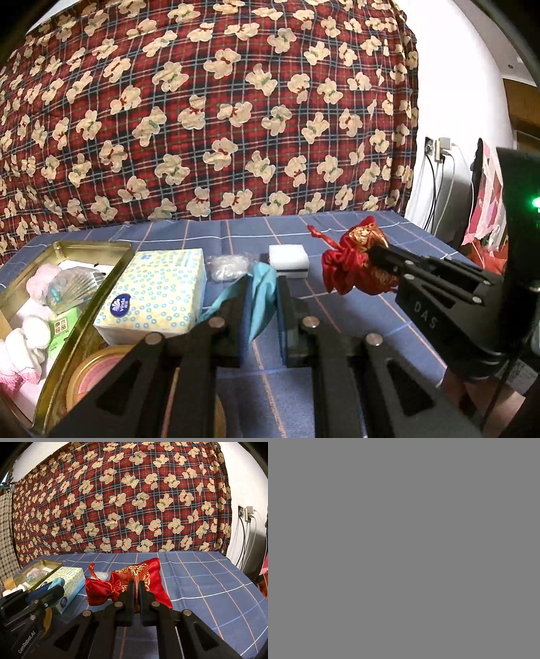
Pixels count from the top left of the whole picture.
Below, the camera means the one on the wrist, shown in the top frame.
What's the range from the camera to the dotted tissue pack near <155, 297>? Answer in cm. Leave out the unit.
15.7

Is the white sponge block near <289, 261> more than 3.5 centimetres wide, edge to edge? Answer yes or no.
Yes.

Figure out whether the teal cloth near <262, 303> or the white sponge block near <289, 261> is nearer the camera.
teal cloth

